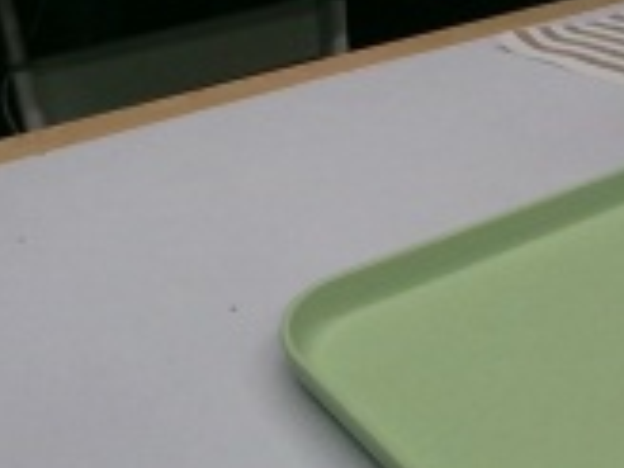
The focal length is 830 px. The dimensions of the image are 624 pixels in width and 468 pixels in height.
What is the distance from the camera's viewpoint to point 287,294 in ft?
1.026

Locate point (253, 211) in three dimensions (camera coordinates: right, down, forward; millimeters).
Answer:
(-27, -10, 375)

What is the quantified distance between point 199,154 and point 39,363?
0.182m

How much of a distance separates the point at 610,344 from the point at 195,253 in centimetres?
16.9

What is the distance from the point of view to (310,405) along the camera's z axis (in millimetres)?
255

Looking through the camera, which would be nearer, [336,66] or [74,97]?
[336,66]

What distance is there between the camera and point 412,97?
494 mm

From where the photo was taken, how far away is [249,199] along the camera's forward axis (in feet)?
1.268

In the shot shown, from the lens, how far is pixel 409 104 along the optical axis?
0.482 metres

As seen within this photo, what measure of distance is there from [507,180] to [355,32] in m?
1.585

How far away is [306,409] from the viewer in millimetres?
252

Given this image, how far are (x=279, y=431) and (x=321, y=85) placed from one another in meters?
0.320

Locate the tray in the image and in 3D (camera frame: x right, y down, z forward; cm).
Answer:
(565, 390), at (7.6, 4.7, 24.6)

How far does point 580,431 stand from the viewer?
229 millimetres

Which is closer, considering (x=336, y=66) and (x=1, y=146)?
(x=1, y=146)

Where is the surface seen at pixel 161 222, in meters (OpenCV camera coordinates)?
(-0.068, -0.005, 0.373)

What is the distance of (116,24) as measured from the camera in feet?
5.931

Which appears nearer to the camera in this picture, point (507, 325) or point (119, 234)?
point (507, 325)
